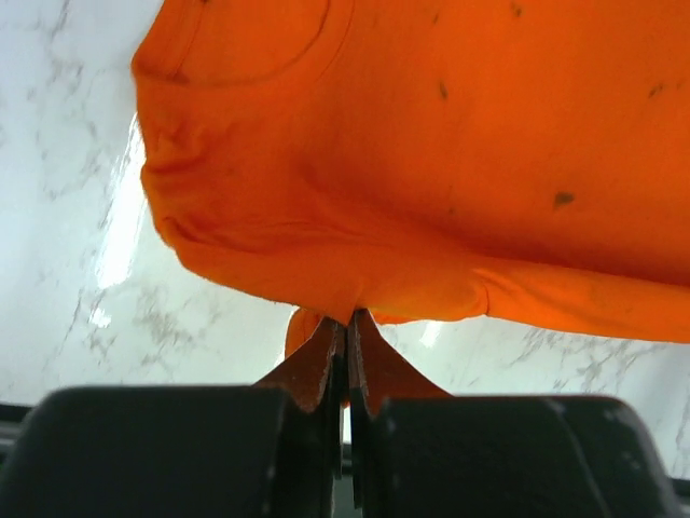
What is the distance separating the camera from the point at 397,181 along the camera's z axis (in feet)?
1.03

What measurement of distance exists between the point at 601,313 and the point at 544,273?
0.206 ft

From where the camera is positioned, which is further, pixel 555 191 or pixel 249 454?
pixel 555 191

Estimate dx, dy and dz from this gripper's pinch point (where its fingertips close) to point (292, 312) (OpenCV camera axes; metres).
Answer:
(-0.043, 0.021, 0.176)

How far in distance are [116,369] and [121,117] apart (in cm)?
17.5

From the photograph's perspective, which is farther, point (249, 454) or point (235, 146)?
point (235, 146)

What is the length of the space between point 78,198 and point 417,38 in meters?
0.25

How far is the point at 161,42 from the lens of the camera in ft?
0.82

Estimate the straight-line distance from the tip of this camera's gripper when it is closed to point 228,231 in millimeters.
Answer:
162

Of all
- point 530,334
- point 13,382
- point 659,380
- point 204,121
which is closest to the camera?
point 204,121

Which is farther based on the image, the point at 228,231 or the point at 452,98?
the point at 452,98

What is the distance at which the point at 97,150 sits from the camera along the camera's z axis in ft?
0.85

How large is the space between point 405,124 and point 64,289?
260 mm

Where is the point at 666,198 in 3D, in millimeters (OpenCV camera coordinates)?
(292, -58, 387)

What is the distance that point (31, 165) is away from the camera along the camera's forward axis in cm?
25.3

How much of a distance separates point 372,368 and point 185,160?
0.23m

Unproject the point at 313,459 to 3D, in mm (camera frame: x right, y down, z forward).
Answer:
(-5, 25, 54)

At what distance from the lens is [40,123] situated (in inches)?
9.78

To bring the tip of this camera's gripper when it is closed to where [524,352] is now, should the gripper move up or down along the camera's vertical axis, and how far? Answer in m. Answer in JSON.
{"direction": "down", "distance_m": 0.069}

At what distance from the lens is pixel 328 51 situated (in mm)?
276

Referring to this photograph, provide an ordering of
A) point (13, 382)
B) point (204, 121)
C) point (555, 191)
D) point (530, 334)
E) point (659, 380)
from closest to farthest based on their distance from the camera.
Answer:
1. point (204, 121)
2. point (13, 382)
3. point (555, 191)
4. point (530, 334)
5. point (659, 380)

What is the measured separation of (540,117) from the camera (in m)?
0.33

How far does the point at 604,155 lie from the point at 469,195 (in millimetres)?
131

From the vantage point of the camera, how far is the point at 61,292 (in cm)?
27.8

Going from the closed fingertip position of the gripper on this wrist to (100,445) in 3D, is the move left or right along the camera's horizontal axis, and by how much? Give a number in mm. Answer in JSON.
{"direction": "left", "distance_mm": 17}

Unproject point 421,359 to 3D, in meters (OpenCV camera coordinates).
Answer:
(0.061, 0.087, 0.370)

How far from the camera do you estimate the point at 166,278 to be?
11.54 inches
